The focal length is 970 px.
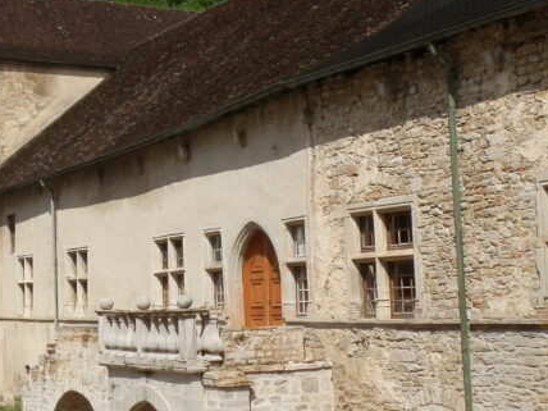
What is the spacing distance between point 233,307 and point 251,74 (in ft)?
12.6

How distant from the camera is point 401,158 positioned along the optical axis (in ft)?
41.6

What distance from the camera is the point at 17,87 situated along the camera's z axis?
2880 centimetres

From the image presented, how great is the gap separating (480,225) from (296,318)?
380cm

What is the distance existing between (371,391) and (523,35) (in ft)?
15.9

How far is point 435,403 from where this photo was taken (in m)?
12.0

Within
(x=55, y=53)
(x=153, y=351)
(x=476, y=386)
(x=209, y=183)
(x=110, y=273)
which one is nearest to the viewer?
(x=476, y=386)

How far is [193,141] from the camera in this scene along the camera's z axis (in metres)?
17.0

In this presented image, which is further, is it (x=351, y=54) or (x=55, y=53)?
(x=55, y=53)

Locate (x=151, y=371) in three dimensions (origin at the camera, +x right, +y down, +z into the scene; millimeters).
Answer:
(-1780, 2432, 14015)

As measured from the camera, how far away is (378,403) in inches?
504

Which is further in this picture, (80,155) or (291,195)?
(80,155)

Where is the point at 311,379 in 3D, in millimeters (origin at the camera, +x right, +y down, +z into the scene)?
(508, 2398, 13480)

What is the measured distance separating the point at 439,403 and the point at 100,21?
2361 cm

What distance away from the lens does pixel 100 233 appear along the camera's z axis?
20.4 meters

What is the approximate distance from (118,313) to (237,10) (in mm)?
9473

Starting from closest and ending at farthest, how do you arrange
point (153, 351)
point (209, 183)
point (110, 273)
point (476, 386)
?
point (476, 386) → point (153, 351) → point (209, 183) → point (110, 273)

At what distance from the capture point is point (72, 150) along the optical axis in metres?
21.9

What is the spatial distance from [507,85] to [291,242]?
176 inches

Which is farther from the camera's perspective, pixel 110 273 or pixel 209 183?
pixel 110 273

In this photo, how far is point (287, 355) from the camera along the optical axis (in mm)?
13830

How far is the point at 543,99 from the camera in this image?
11055mm

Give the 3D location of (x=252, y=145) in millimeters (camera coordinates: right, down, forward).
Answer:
(-347, -949, 15463)
